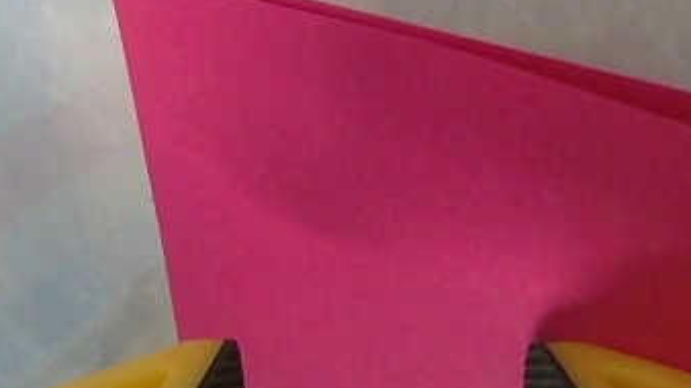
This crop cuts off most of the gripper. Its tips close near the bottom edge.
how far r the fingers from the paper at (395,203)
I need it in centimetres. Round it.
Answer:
~2 centimetres
